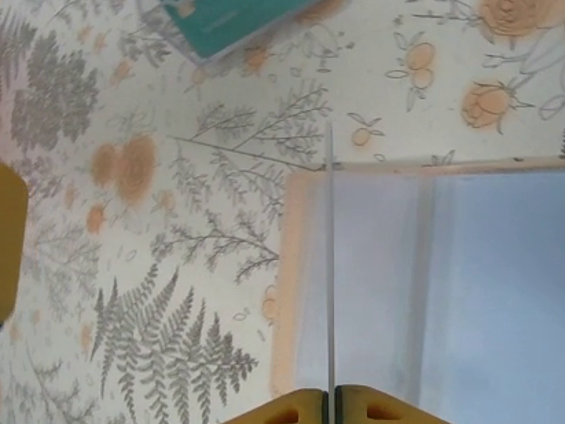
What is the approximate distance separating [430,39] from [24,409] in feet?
1.339

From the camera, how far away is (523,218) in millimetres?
182

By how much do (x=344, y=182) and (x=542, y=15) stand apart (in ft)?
0.337

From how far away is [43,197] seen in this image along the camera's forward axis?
1.499ft

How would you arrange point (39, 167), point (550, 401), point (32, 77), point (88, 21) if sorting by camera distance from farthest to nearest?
point (32, 77) → point (39, 167) → point (88, 21) → point (550, 401)

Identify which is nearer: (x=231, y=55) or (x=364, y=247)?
(x=364, y=247)

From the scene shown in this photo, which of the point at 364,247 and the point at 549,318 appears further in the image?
the point at 364,247

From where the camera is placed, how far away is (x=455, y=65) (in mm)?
213

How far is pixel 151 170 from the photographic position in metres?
0.353

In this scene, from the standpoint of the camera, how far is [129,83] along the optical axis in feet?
1.262

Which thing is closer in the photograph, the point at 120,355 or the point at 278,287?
the point at 278,287

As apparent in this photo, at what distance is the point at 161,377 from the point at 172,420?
2.5 cm

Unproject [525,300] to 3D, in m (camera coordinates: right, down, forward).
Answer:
(0.083, 0.030, 0.177)

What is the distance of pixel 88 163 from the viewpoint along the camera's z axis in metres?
0.411

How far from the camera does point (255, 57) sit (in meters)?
0.297

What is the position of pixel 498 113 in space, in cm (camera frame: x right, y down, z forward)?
(8.1, -3.7, 19.8)

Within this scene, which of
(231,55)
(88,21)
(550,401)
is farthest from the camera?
(88,21)

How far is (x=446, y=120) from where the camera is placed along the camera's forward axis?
213 millimetres

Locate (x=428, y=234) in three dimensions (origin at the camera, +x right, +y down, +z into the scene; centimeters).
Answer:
(5.7, 0.9, 20.7)

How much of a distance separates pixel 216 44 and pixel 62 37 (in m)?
0.228

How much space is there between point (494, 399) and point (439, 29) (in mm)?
146

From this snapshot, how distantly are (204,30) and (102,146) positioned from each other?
0.143 m

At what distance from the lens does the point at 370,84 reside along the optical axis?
24.1 cm
